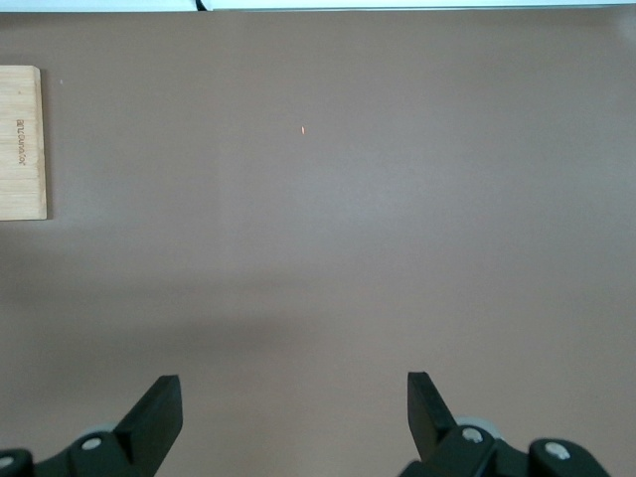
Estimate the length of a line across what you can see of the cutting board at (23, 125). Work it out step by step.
Physical size ≈ 23.7 cm
Opposite edges: (23, 66), (23, 219)
Apparent size = 219 − 66 = 153 px
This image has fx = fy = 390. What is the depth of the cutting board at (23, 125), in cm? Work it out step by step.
Depth = focal length × physical size ÷ apparent size = 390 × 23.7 ÷ 153 = 60.4 cm
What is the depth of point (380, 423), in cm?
64.3
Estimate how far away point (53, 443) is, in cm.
62.4
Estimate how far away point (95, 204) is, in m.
0.617
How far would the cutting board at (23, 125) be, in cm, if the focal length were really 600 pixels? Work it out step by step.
Depth = focal length × physical size ÷ apparent size = 600 × 23.7 ÷ 153 = 92.9 cm
